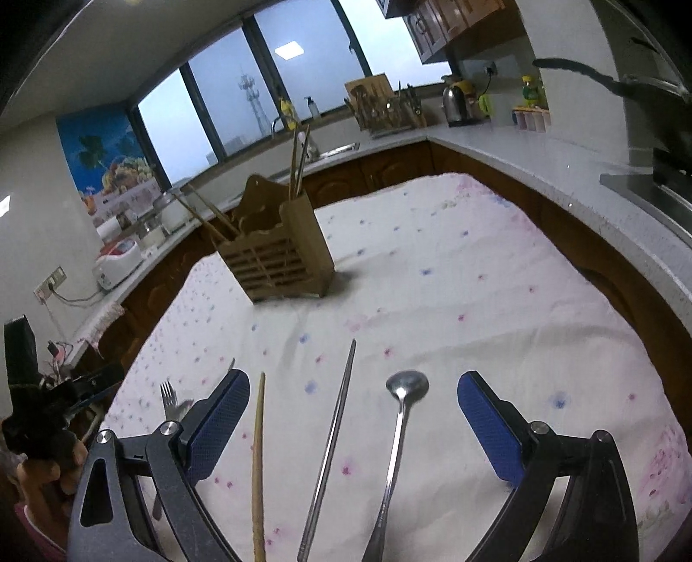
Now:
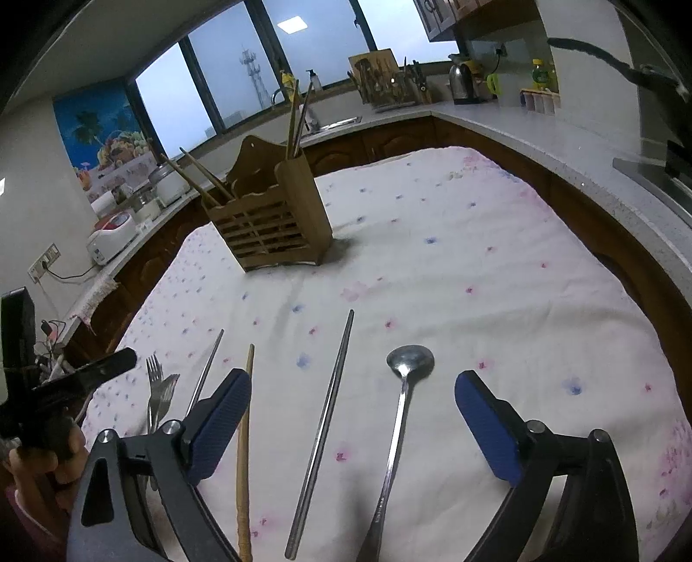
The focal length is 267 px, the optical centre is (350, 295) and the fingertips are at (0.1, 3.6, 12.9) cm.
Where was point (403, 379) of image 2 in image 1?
[400, 401]
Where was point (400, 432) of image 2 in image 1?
[399, 447]
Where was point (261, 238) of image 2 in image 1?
[268, 273]
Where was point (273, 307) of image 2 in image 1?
[281, 337]
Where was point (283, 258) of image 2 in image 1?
[289, 291]
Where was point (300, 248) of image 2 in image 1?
[305, 281]
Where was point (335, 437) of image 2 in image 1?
[341, 454]
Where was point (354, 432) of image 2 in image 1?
[358, 449]
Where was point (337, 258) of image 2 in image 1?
[339, 291]
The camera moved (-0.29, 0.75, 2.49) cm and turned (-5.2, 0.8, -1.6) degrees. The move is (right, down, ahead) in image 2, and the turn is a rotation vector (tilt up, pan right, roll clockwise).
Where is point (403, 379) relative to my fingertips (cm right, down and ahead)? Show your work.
In image 1: (400, 401)
Lens distortion: too large to triangulate
Depth ≈ 19.1 cm
Right of the camera ≈ 3.9 cm
Down from the camera ≈ 6.3 cm
From the fingertips = (right, down, depth) - fingertips = (3.9, 6.3, 19.1) - (0.1, 3.6, 12.9) = (3.8, 2.7, 6.2) cm
Between the fingers? no
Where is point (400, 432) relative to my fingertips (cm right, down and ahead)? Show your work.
In image 1: (399, 447)
Lens distortion: too large to triangulate
Depth ≈ 16.2 cm
Right of the camera ≈ 3.4 cm
Down from the camera ≈ 9.2 cm
From the fingertips = (right, down, depth) - fingertips = (3.4, 9.2, 16.2) - (0.1, 3.6, 12.9) = (3.3, 5.6, 3.3) cm
Between the fingers? no
